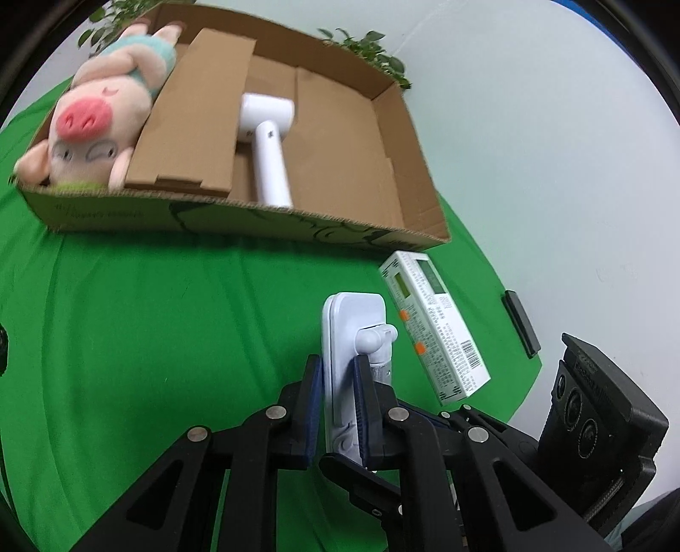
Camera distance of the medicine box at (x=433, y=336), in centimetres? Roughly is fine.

It's roughly 26 centimetres from the lens.

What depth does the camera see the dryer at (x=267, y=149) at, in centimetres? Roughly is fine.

Its depth is about 22 centimetres.

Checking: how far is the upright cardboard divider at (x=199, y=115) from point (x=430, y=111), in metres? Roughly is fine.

roughly 0.91 metres

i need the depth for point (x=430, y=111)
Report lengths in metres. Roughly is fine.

0.75 metres from the camera.

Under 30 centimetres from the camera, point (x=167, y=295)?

yes

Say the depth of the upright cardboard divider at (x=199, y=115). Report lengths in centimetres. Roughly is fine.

That's 16 centimetres.

